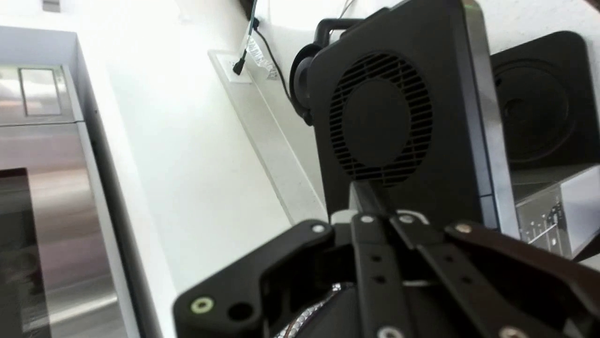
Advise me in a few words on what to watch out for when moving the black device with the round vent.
Avoid snagging the attached cable.
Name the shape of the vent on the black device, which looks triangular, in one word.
Round
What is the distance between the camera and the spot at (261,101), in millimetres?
1038 millimeters
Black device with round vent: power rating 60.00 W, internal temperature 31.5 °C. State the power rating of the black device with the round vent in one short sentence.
The black device's power rating is 60.00 W.
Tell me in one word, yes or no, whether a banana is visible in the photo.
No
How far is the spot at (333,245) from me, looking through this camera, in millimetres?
121 millimeters
